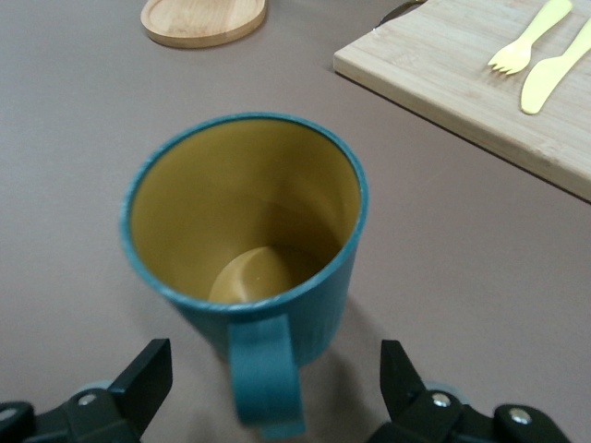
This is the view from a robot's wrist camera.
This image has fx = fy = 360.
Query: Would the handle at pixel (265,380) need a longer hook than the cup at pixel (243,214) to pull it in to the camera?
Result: no
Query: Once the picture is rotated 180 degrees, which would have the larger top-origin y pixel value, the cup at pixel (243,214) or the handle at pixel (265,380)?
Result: the cup
